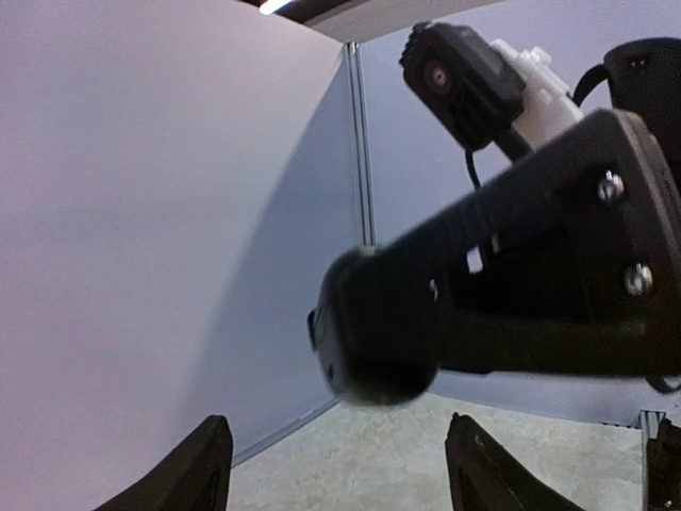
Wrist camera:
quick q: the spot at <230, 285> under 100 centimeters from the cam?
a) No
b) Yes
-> b
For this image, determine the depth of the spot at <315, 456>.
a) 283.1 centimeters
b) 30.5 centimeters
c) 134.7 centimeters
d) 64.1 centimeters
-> d
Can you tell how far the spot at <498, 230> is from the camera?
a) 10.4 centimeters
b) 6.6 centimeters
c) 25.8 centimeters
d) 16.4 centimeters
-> b
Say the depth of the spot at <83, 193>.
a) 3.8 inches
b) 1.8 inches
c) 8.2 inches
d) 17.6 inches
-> d
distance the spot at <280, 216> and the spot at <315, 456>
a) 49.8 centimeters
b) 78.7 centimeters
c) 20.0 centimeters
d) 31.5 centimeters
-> a
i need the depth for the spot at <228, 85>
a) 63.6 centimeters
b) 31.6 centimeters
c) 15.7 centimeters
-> a
